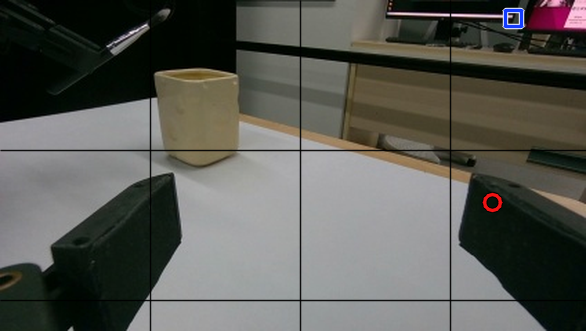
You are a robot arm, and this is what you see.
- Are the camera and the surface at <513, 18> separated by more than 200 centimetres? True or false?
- False
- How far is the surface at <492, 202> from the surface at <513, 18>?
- Just about 179.1 centimetres.
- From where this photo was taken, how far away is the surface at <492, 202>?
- Estimated at 8.4 centimetres.
